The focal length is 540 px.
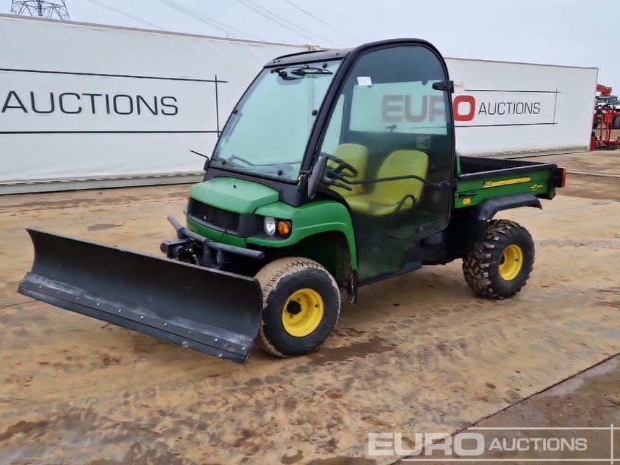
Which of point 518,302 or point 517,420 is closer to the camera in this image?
point 517,420

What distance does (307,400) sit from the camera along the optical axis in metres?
2.91

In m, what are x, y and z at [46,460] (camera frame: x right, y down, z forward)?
(-1.18, 1.02, 2.42)

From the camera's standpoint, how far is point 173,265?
3.20 m

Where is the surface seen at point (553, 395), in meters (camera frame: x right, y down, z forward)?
(1.36, 0.91, 3.04)

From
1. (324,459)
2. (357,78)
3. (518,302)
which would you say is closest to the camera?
(324,459)

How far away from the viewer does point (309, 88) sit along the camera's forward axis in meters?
3.60

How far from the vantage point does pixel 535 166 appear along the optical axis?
15.1ft

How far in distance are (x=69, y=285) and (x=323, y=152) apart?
1.97 meters

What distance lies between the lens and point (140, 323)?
10.8 feet

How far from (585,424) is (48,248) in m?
3.55

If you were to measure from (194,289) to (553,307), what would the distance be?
2884 mm

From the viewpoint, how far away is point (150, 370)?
10.6 feet

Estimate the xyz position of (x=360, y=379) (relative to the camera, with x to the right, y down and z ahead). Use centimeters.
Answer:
(29, 85, 315)

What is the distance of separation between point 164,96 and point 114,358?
747 cm

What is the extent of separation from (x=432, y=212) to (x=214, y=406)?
2105 millimetres

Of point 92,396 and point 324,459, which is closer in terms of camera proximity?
point 324,459

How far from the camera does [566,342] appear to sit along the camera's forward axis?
146 inches

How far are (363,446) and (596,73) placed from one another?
1746 centimetres

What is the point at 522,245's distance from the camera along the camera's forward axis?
450cm

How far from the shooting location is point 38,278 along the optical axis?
3859mm

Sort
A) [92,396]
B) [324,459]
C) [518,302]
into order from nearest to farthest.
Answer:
[324,459] → [92,396] → [518,302]
